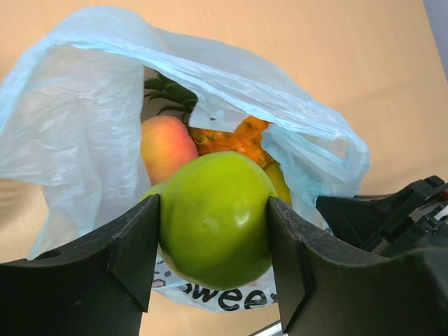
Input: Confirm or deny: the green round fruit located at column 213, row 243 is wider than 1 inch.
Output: yes
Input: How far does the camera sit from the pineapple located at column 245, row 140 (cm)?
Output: about 28.5 centimeters
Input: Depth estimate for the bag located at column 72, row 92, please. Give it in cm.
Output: about 17.7 centimeters
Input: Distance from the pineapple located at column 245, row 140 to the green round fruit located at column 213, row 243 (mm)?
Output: about 180 millimeters
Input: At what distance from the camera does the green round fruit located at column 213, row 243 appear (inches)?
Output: about 4.7 inches
